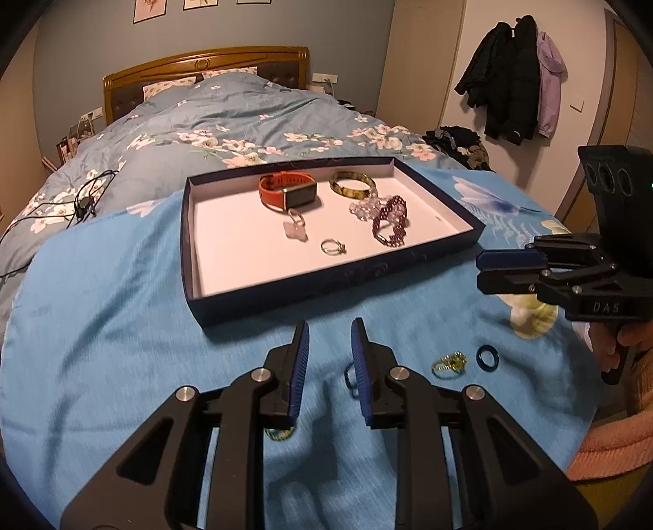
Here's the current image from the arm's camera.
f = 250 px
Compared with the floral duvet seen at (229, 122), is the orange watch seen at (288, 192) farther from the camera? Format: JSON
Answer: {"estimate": false}
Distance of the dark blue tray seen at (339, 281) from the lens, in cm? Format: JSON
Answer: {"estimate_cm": 18.4}
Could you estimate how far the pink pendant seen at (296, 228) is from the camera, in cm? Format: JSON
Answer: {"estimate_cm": 23.0}
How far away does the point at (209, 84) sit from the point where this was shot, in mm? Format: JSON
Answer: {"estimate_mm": 1248}
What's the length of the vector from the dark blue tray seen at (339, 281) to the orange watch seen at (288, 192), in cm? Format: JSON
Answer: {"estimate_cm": 11.7}
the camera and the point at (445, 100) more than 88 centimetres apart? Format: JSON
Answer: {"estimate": true}
